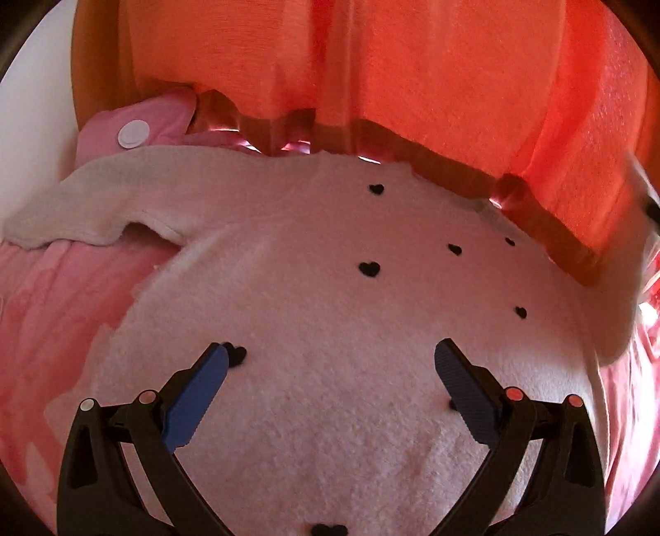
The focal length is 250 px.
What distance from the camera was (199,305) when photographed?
0.160m

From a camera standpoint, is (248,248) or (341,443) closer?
(341,443)

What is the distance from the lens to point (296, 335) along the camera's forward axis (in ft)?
0.532

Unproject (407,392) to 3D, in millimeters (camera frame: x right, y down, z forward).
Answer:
(52, 81, 146)

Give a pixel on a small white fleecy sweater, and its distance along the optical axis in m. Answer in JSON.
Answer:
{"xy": [313, 288], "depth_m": 0.191}

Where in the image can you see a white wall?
(37, 123)

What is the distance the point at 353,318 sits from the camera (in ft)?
0.591

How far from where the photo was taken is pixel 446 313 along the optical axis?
0.198 metres

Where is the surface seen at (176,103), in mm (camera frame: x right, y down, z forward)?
(-214, -232, 249)

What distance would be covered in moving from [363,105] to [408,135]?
0.242 feet

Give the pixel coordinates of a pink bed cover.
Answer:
(62,297)

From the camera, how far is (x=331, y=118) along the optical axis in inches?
11.34

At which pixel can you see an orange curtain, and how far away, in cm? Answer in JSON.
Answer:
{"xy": [412, 74], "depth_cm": 21.8}

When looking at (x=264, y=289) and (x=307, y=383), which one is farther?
(x=264, y=289)

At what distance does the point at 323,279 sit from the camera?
20.0 centimetres

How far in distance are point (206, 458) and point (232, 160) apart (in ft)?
1.045

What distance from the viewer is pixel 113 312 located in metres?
0.149

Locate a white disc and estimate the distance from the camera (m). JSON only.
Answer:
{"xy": [136, 128], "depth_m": 0.232}

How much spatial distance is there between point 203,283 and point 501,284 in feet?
0.993

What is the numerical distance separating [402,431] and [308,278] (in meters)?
0.131

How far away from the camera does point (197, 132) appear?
0.298 metres

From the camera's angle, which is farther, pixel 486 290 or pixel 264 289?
pixel 486 290
